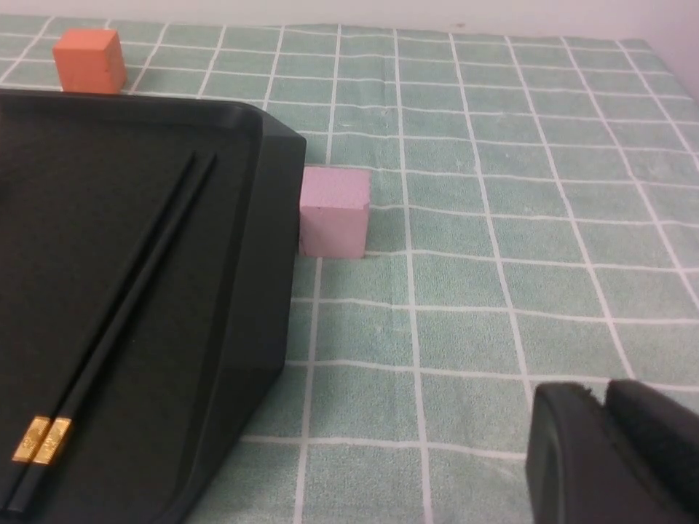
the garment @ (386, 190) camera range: No garment in view
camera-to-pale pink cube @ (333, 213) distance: 33.2 centimeters
